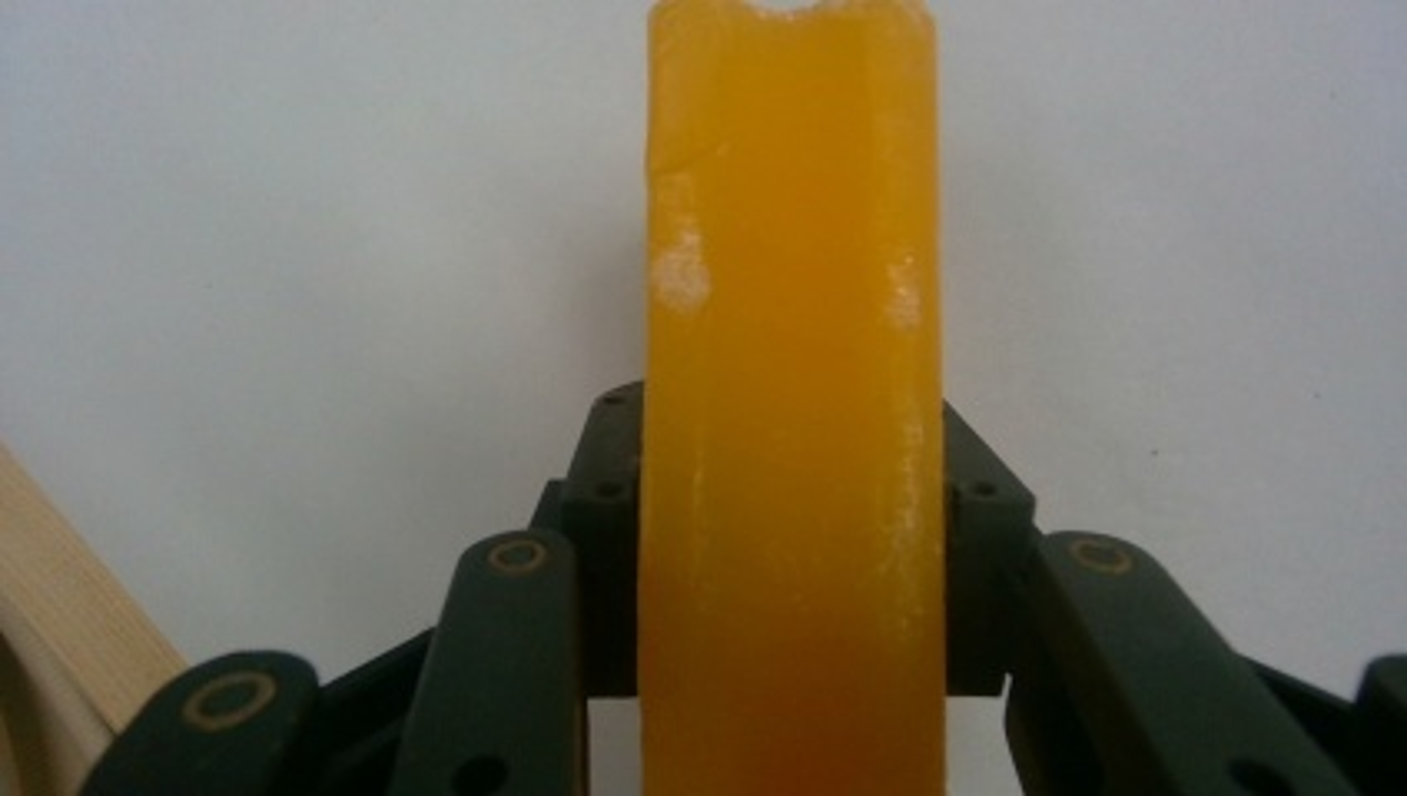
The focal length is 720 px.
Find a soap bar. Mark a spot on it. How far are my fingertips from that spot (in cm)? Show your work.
Where the fingertips would meet: at (759, 439), depth ~ 11.2 cm
Soap bar: at (794, 396), depth ~ 7.2 cm
Forward = object depth - fingertip depth = 7.2 - 11.2 = -4.0 cm
Right of the fingertips ~ 0.0 cm
Down from the fingertips ~ -0.7 cm
Straight-line distance = sqrt(forward**2 + right**2 + down**2) = sqrt((-4.0)**2 + 0.0**2 + (-0.7)**2) = 4.1 cm
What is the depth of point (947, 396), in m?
0.13
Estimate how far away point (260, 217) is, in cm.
13.7
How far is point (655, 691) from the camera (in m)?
0.07
